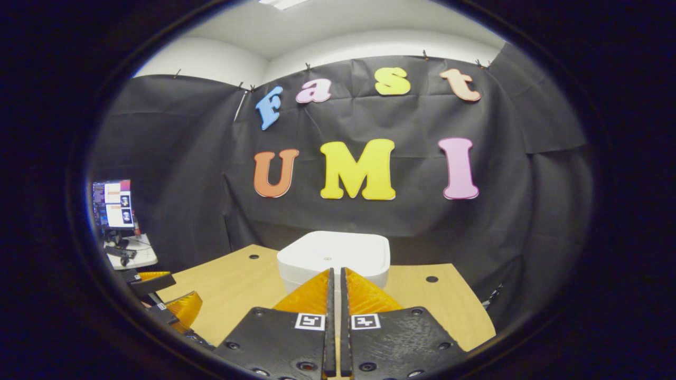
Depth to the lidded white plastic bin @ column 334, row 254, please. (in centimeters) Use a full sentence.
From the lens, the lidded white plastic bin @ column 334, row 254 is about 31 centimeters away.
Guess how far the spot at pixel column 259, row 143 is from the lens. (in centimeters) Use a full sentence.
The distance between the lens and the spot at pixel column 259, row 143 is 94 centimeters.
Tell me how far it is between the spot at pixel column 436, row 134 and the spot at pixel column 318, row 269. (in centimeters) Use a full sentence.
The 3D distance between the spot at pixel column 436, row 134 and the spot at pixel column 318, row 269 comes to 75 centimeters.
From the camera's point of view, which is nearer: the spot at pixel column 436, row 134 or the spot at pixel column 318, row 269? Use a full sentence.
Between the spot at pixel column 436, row 134 and the spot at pixel column 318, row 269, the one closer to the camera is the spot at pixel column 318, row 269.
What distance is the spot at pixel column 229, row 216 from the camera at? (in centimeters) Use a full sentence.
The z-distance from the camera to the spot at pixel column 229, row 216 is 98 centimeters.
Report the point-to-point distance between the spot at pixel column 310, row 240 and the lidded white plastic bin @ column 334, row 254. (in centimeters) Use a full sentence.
The actual distance between the spot at pixel column 310, row 240 and the lidded white plastic bin @ column 334, row 254 is close to 9 centimeters.
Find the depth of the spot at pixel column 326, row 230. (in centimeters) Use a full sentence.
The spot at pixel column 326, row 230 is at a depth of 81 centimeters.
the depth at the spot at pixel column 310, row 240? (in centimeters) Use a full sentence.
Measured from the camera, the spot at pixel column 310, row 240 is 38 centimeters away.
